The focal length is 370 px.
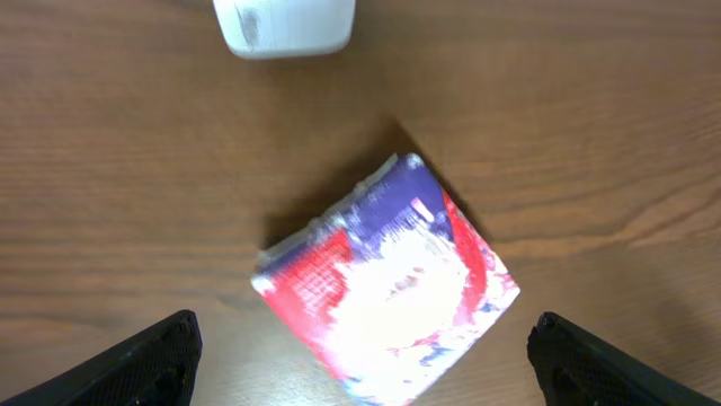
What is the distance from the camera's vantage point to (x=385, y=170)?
235mm

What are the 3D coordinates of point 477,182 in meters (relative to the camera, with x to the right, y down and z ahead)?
(0.094, -0.017, 0.299)

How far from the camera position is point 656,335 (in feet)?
1.068

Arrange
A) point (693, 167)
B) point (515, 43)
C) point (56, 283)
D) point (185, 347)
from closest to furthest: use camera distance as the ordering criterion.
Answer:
point (185, 347) < point (56, 283) < point (515, 43) < point (693, 167)

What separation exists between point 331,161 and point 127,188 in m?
0.143

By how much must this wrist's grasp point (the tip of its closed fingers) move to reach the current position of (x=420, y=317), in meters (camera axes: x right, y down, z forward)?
(0.036, 0.035, 0.125)

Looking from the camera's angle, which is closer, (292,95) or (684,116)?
(292,95)

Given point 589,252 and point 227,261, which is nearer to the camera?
point 227,261

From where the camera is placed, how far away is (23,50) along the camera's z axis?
0.794 feet

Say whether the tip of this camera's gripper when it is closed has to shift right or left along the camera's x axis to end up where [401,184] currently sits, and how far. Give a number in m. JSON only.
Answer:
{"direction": "right", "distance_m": 0.025}

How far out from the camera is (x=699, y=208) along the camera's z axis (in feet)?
1.117

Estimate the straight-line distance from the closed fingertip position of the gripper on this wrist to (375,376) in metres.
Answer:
0.143

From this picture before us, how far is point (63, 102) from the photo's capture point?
0.805 ft

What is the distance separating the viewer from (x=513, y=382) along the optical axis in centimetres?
29.8

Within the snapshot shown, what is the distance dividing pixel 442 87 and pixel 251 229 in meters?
0.186

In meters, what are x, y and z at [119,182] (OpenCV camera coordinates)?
(-0.167, -0.015, 0.250)

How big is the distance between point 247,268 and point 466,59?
9.47 inches

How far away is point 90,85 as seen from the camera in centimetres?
24.9

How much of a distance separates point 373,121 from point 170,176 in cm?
15.3

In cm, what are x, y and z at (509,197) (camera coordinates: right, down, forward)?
(12.3, -0.5, 30.4)

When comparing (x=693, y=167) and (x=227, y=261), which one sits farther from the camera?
(x=693, y=167)

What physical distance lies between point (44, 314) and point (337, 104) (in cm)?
24.5

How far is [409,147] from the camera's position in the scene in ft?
0.950

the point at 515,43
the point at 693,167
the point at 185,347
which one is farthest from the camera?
the point at 693,167

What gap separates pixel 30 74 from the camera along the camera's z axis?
242 millimetres

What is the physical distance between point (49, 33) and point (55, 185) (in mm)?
103

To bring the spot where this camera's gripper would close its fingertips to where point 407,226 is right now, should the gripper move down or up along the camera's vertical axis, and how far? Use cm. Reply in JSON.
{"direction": "up", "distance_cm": 2.0}
